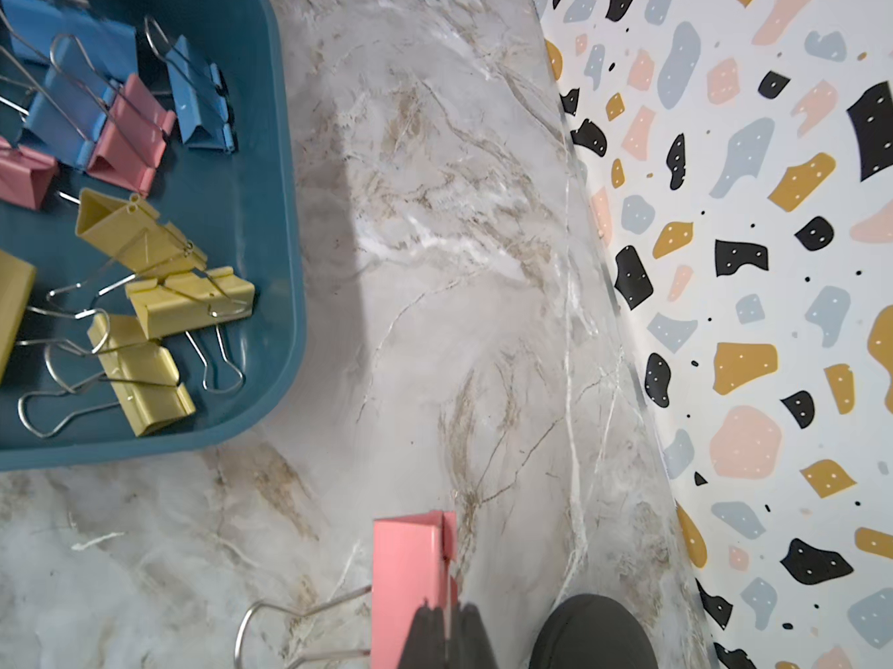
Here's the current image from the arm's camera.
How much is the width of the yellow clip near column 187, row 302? 0.027 m
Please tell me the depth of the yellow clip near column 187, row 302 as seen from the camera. 0.210 m
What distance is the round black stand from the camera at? 0.288 m
